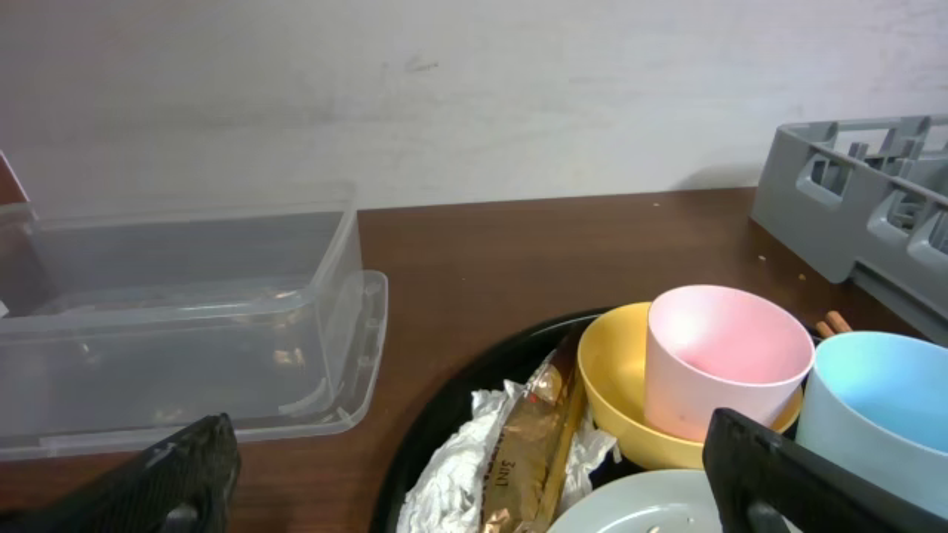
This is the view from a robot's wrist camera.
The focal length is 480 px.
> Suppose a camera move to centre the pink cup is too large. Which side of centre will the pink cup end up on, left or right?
left
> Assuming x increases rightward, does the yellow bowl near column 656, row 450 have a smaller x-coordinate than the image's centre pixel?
no
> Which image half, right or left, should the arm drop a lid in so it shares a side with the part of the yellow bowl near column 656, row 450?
right
